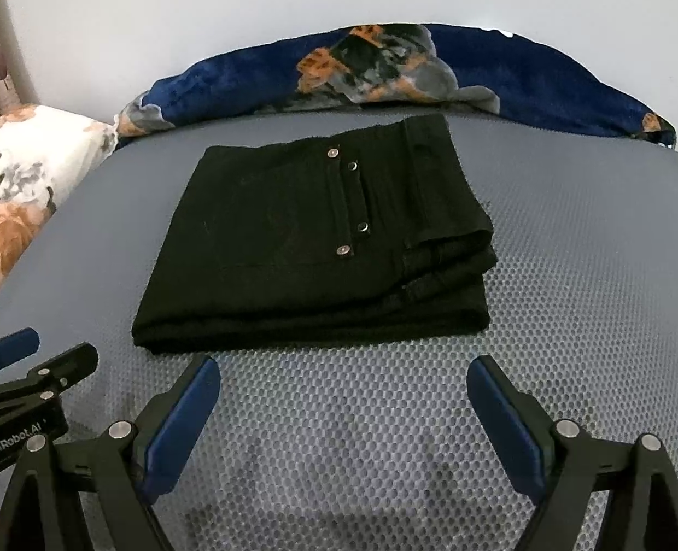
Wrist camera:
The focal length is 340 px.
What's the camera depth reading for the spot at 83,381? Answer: Roughly 22 cm
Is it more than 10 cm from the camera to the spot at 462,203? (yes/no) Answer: Yes
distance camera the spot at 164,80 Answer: Roughly 50 cm
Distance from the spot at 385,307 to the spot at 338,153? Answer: Roughly 15 cm
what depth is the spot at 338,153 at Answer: Roughly 29 cm
